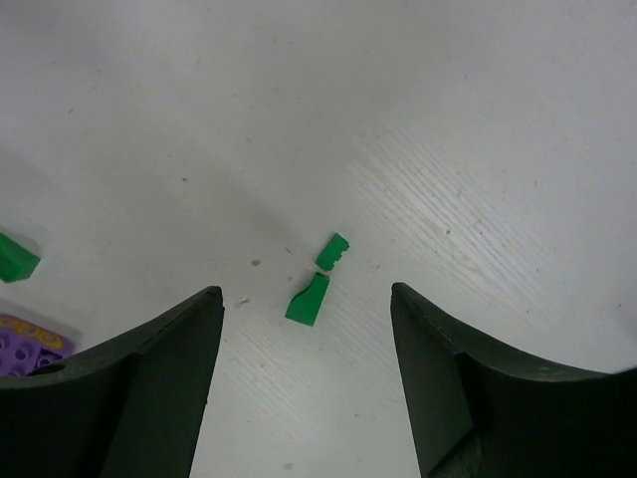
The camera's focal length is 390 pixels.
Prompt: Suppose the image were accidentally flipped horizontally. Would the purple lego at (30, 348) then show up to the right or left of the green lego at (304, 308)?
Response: right

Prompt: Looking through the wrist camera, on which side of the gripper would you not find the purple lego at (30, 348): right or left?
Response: right

